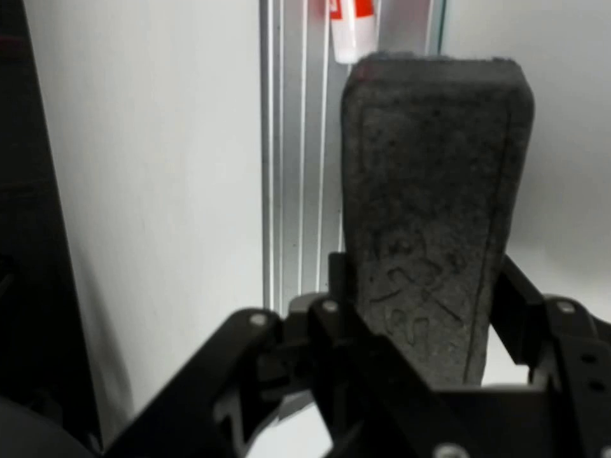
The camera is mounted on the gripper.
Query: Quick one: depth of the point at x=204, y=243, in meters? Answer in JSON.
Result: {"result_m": 0.452}
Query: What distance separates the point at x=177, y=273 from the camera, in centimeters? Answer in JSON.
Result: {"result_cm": 53.6}
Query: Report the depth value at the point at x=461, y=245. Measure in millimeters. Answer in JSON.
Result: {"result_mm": 132}
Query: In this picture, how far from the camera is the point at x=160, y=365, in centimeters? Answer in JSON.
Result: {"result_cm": 68.2}
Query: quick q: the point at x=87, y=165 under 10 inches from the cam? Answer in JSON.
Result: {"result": false}
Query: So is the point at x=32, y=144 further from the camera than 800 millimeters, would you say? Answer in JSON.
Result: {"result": true}
